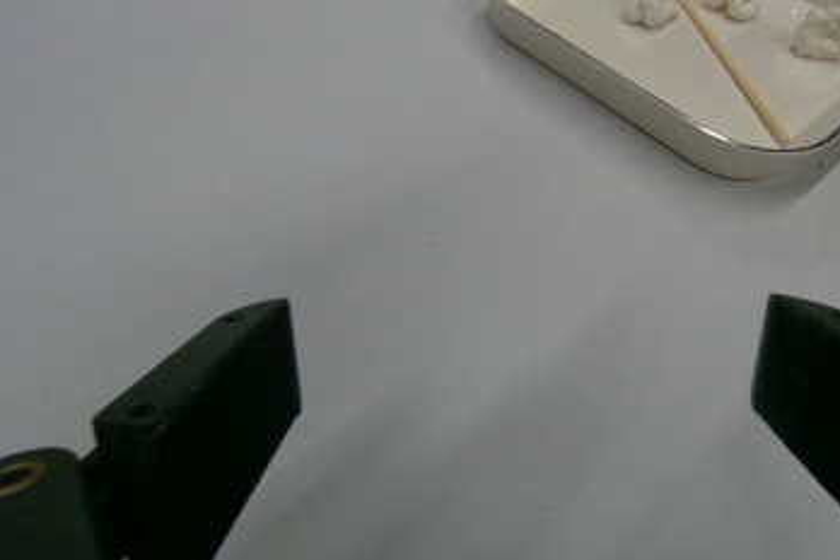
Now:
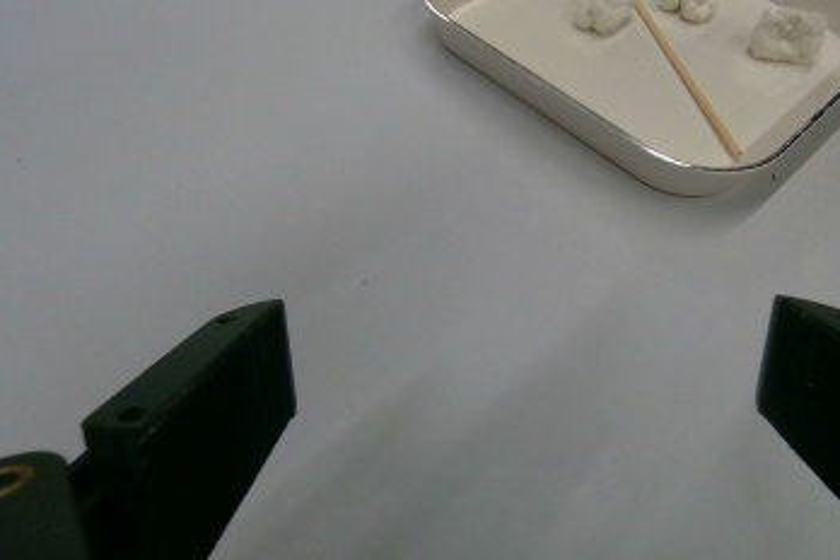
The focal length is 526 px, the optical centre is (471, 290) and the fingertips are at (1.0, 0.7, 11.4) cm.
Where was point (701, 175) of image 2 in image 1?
[753, 154]
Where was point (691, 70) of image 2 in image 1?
[737, 63]
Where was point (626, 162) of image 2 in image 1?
[677, 144]
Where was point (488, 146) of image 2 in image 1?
[544, 126]
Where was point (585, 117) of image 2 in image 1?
[641, 98]
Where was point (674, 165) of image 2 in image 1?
[727, 143]
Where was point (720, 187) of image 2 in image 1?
[769, 171]
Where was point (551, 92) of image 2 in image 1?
[609, 75]
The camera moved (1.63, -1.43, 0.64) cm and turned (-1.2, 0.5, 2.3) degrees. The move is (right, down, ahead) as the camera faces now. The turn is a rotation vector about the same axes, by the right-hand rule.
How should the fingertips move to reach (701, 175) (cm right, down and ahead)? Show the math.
Match in image 1: (753, 154)
Lens distortion: small
Corrected for the turn = (753, 154) rotated by (1.2, -0.5, -2.3) degrees = (743, 132)
Parallax in y = 132 − 175 = -43 px
Pixels from centre = 132 − 290 = -158 px
Depth = (focal length × move down − pixels from centre × move ahead) ÷ parallax = (526 × (-1.43) − (-158) × 0.64) ÷ (-43) = (-752.18 − (-101.12)) ÷ (-43) = -651.06 ÷ (-43) = 15.1 cm
Right of the camera = (x − centre x) × depth ÷ focal length = (701 − 471) × 15.1 ÷ 526 = 6.6 cm
Down from the camera = (y − centre y) × depth ÷ focal length = (175 − 290) × 15.1 ÷ 526 = -3.3 cm
From the fingertips = (right, down, depth) − fingertips = (6.6, -3.3, 15.1) − (1.0, 0.7, 11.4) = (5.6, -4.0, 3.7) cm
If I closed now, would that point be between the fingertips? no
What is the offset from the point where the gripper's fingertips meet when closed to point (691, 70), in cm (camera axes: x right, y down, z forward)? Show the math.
Match in image 1: (737, 63)
Lens distortion: small
Corrected for the turn = (737, 63) rotated by (1.2, -0.5, -2.3) degrees = (724, 40)
Parallax in x = 724 − 691 = 33 px
Pixels from centre = 724 − 471 = 253 px
Depth = (focal length × move right − pixels from centre × move ahead) ÷ parallax = (526 × 1.63 − 253 × 0.64) ÷ 33 = (857.38 − 161.92) ÷ 33 = 695.46 ÷ 33 = 21.1 cm
Right of the camera = (x − centre x) × depth ÷ focal length = (691 − 471) × 21.1 ÷ 526 = 8.8 cm
Down from the camera = (y − centre y) × depth ÷ focal length = (70 − 290) × 21.1 ÷ 526 = -8.8 cm
From the fingertips = (right, down, depth) − fingertips = (8.8, -8.8, 21.1) − (1.0, 0.7, 11.4) = (7.8, -9.5, 9.7) cm
If I closed now, would that point be between the fingertips? no
